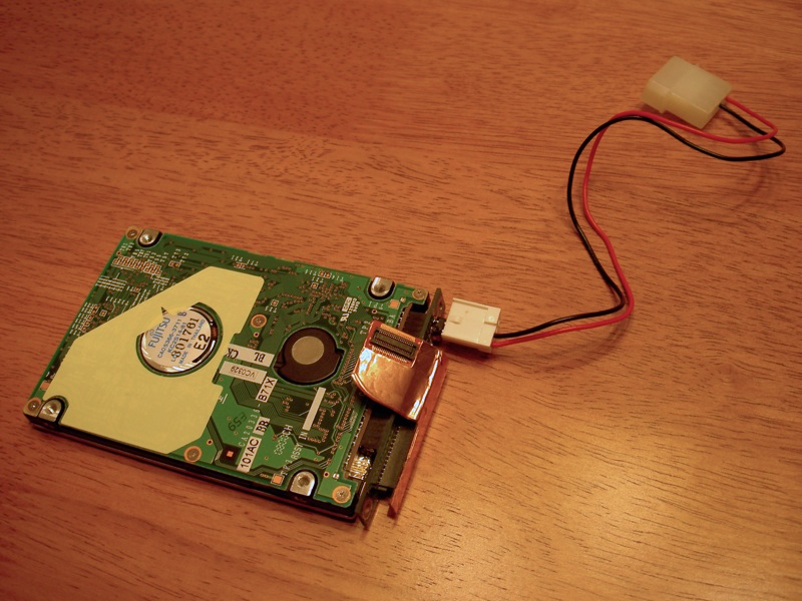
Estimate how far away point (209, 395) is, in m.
0.256
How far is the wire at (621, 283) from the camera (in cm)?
27.3
